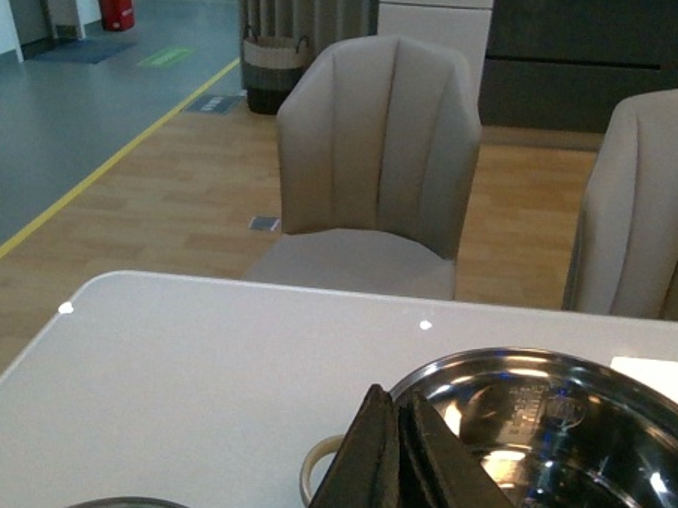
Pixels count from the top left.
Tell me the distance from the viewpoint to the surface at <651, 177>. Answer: The depth is 1.064 m.
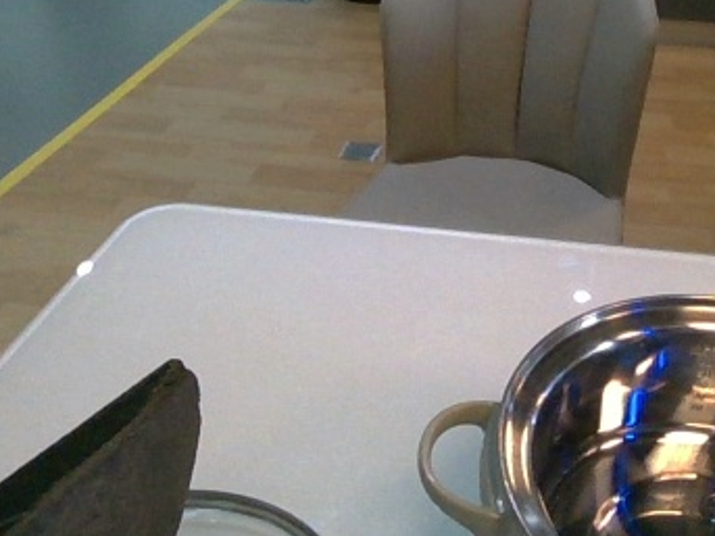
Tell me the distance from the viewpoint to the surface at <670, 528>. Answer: The depth is 0.454 m.
